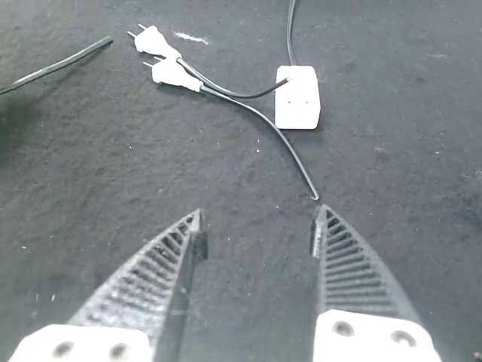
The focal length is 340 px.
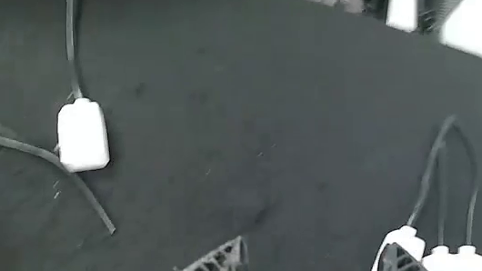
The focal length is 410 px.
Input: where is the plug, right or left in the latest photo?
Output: Left.
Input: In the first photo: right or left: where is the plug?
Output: Left.
